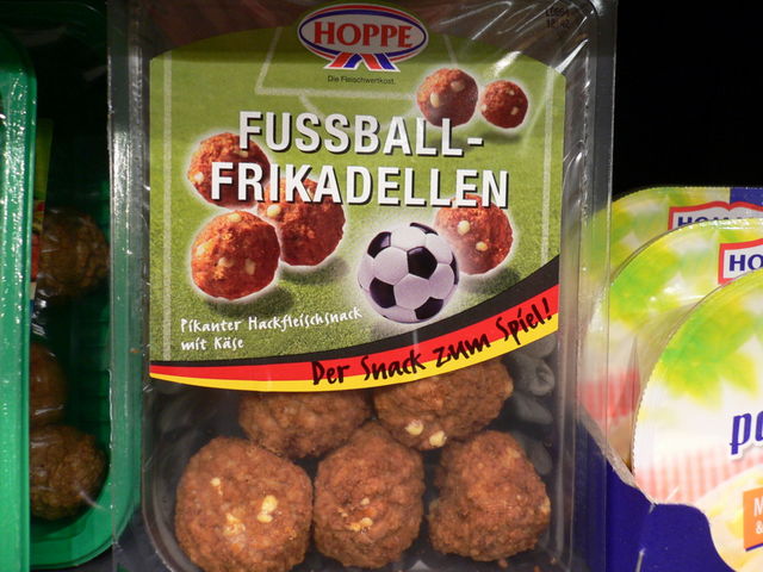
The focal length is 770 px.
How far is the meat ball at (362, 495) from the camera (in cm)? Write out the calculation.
Edge pixels: (371, 422), (371, 569)
Actual span ≈ 4.8 cm
Apparent span = 569 - 422 = 147 px
Depth = focal length × actual span / apparent span = 770 × 4.8 / 147 = 25.1 cm
